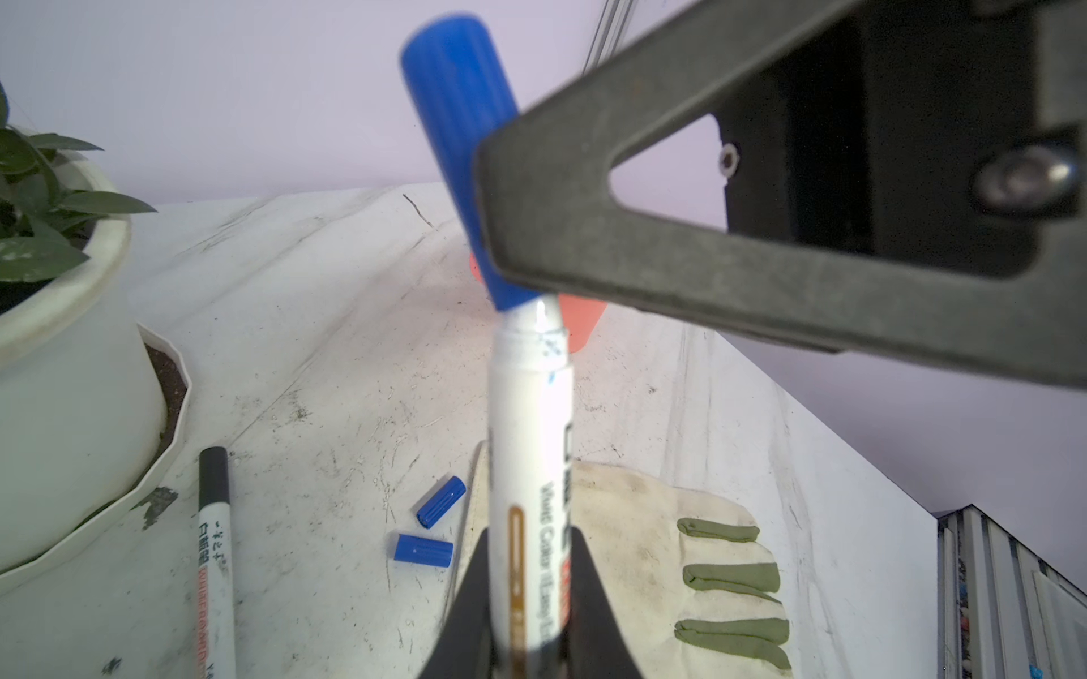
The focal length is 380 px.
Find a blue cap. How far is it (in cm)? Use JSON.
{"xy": [416, 550], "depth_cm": 23.5}
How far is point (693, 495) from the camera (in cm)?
33.5
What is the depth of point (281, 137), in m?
0.393
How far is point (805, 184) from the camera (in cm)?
7.6
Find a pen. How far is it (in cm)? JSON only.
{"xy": [458, 86], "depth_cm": 4.7}
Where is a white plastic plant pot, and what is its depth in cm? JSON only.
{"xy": [81, 392], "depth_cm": 16.0}
